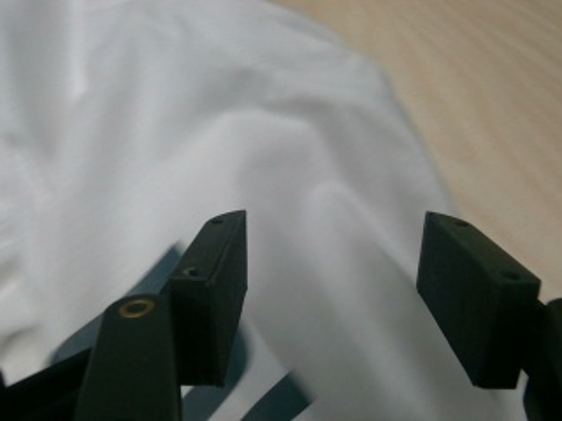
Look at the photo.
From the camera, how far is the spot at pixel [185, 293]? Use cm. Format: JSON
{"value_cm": 7.3}
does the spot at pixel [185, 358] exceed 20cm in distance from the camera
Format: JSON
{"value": false}
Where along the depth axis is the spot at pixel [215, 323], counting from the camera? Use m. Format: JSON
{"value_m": 0.074}
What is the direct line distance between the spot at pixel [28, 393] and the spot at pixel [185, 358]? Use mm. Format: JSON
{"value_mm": 25}
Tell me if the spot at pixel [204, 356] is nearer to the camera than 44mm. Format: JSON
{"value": false}
